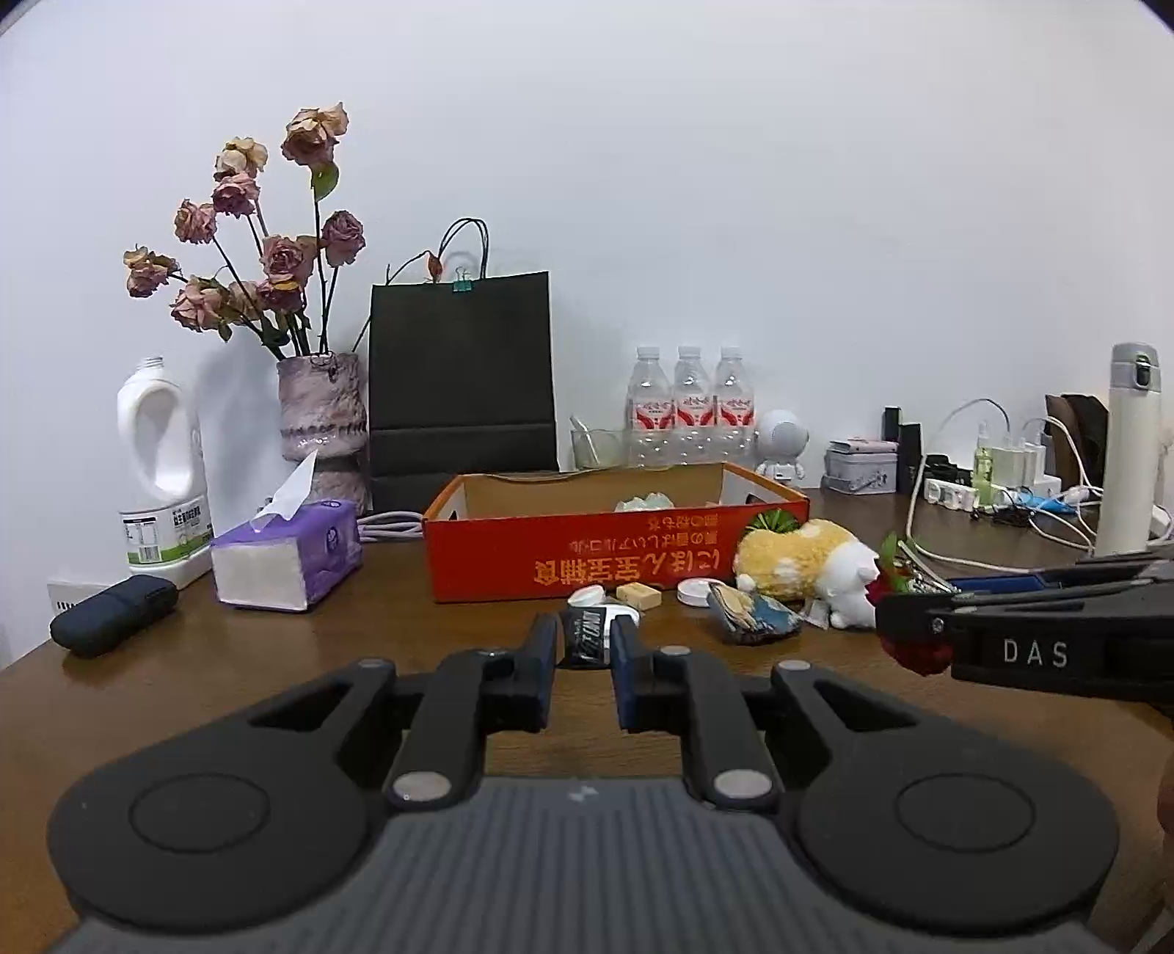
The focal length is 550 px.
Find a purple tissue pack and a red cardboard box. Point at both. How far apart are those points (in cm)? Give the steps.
Purple tissue pack: at (294, 558), depth ≈ 40.6 cm
Red cardboard box: at (588, 562), depth ≈ 44.3 cm
Offset across the image ≈ 24.2 cm
Depth offset = 44.3 − 40.6 = 3.7 cm
Straight-line distance = √(offset across the image² + depth offset²) = √(24.2² + 3.7²) = 24.5 cm
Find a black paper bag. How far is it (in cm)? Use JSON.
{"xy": [463, 382], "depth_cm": 70.4}
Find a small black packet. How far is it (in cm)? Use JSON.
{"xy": [585, 643], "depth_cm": 13.8}
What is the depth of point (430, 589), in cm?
47.3
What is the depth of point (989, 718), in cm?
22.5
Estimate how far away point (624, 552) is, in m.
0.444
